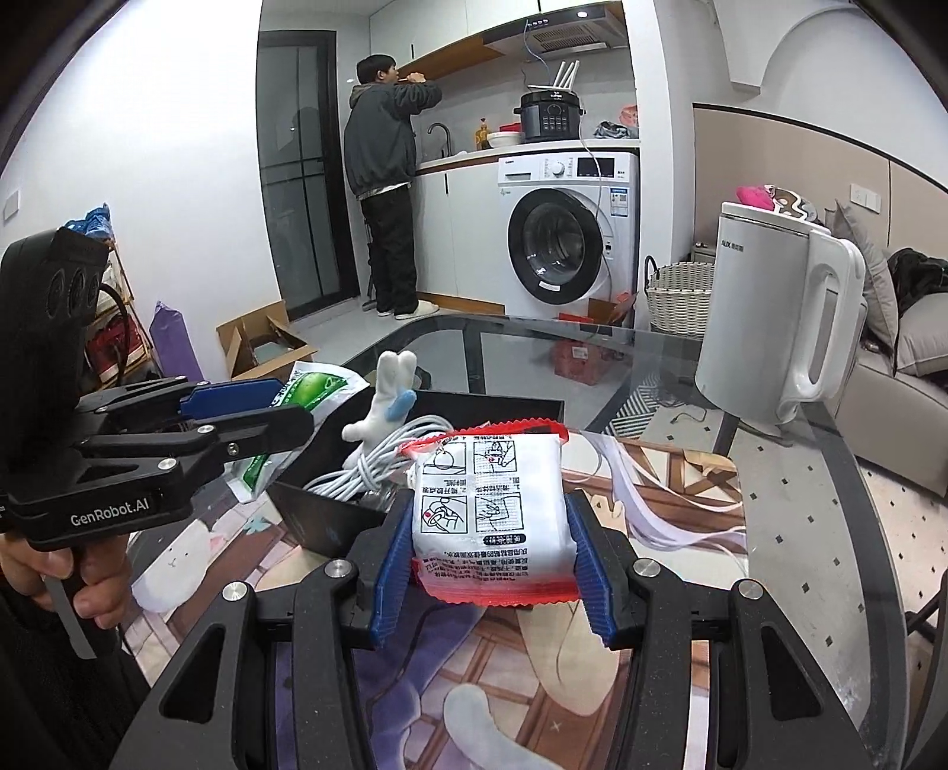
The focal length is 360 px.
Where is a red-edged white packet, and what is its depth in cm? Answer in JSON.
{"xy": [492, 538], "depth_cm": 10.1}
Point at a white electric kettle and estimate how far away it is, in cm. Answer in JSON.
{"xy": [775, 266], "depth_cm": 24.3}
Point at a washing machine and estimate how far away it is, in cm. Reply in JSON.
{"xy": [567, 207], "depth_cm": 116.3}
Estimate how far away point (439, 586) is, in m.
0.104
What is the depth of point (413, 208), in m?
1.869
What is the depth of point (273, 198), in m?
1.600
